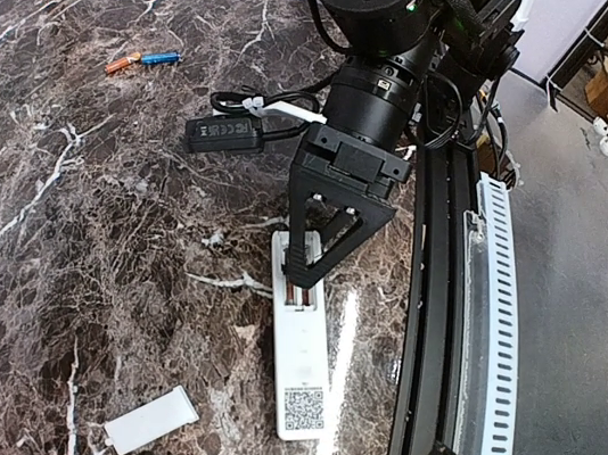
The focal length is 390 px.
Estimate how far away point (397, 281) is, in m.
0.326
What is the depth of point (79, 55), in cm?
36.7
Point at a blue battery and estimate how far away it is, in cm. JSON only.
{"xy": [170, 57], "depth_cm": 38.1}
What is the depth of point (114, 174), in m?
0.311
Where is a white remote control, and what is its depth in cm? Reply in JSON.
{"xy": [301, 331], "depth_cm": 26.8}
